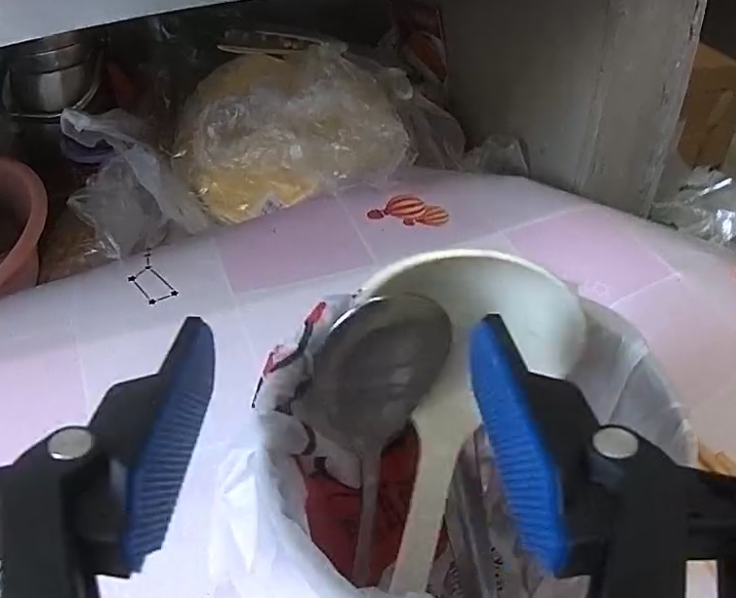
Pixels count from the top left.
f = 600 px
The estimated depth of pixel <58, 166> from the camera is 54.9 cm.
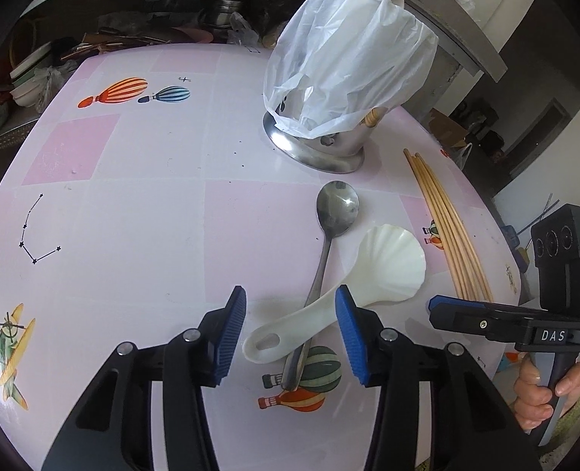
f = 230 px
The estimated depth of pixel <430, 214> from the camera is 24.8 cm.
